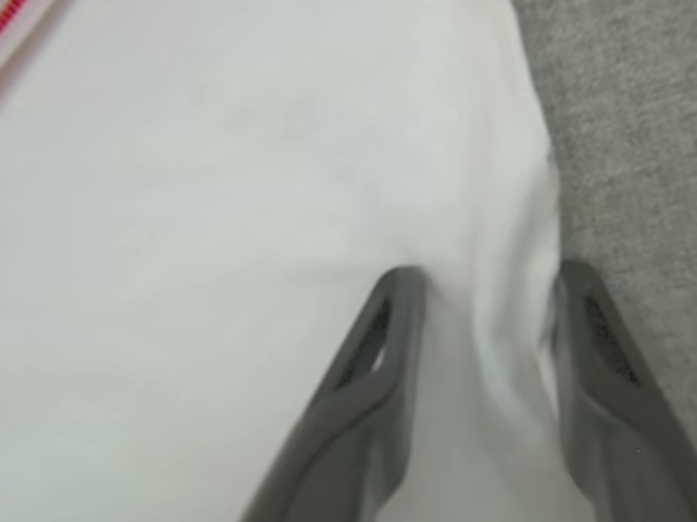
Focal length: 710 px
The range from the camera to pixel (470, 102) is nine centimetres.
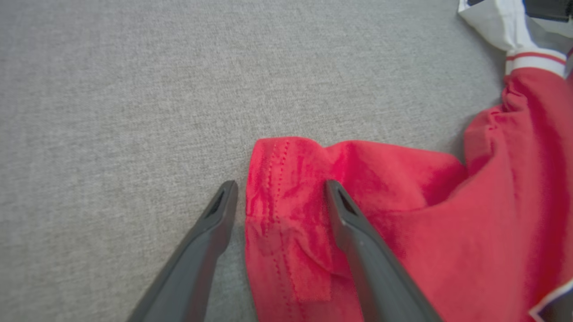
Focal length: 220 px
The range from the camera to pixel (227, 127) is eleven centimetres.
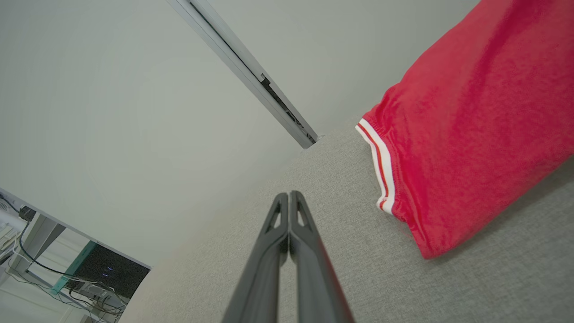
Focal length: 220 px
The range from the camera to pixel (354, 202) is twenty-four centimetres.
